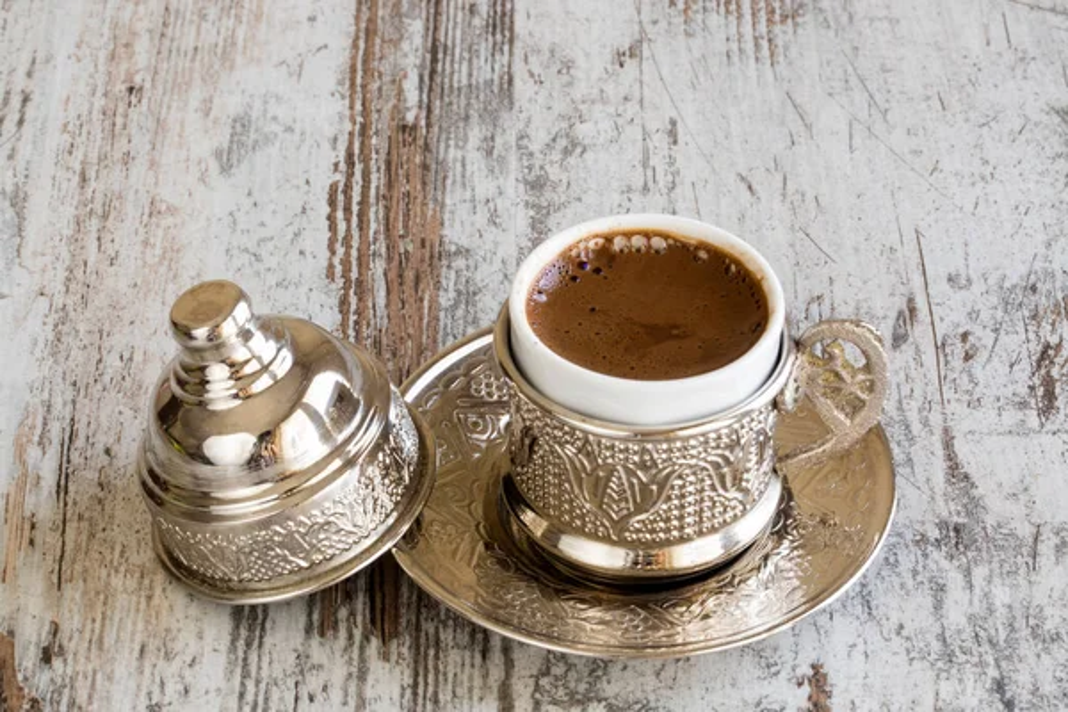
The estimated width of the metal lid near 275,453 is 0.075 m.
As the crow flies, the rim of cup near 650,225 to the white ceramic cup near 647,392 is 0.060 m.
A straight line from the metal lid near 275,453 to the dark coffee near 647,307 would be 0.092 m long.
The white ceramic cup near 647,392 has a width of 0.059 m.
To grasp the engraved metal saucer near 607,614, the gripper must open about 0.105 m.
